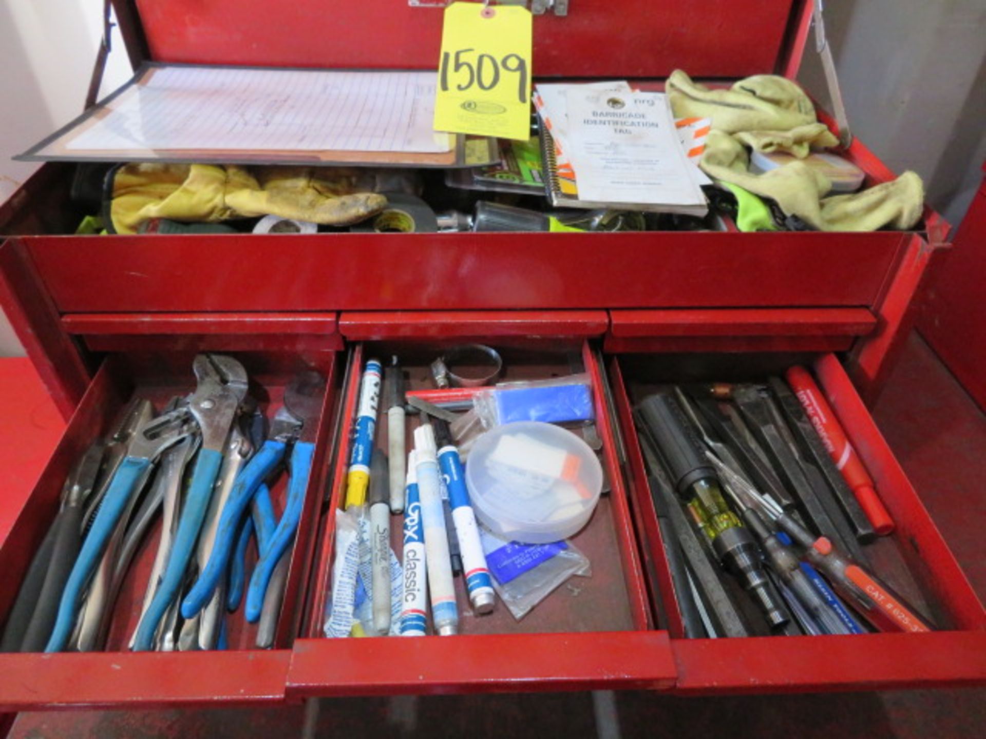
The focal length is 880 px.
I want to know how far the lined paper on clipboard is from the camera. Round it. approx. 22 inches
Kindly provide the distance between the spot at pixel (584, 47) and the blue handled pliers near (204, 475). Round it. approx. 16 inches
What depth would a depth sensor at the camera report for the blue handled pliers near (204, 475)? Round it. approx. 20 inches
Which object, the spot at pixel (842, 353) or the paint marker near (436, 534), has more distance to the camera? the spot at pixel (842, 353)
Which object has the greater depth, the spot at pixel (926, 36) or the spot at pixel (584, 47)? the spot at pixel (926, 36)
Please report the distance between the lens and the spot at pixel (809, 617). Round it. approx. 19 inches
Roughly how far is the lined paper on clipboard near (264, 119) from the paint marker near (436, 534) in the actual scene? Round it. approx. 11 inches
